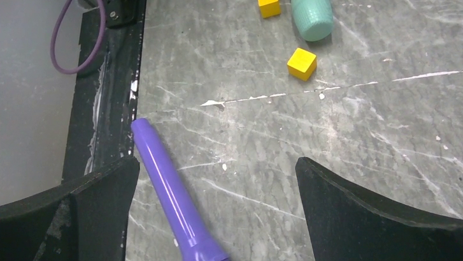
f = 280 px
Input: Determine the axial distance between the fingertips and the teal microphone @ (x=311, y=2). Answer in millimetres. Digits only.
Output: 231
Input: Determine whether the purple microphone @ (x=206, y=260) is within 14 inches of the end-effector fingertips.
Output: Yes
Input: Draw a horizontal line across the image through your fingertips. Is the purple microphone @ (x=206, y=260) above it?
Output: No
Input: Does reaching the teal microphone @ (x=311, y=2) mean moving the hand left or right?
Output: right
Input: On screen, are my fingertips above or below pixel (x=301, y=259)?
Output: Above
